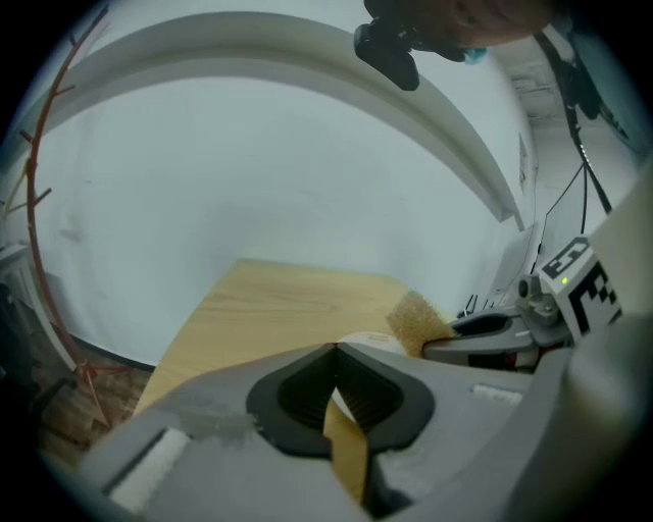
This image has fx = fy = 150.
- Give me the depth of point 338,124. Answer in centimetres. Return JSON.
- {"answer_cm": 37.4}
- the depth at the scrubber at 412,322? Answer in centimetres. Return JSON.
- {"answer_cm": 15.5}
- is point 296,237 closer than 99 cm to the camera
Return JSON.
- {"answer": true}
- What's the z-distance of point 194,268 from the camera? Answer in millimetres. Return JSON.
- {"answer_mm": 396}
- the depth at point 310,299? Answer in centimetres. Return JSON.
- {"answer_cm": 31.0}
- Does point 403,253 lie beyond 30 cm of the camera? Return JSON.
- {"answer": true}
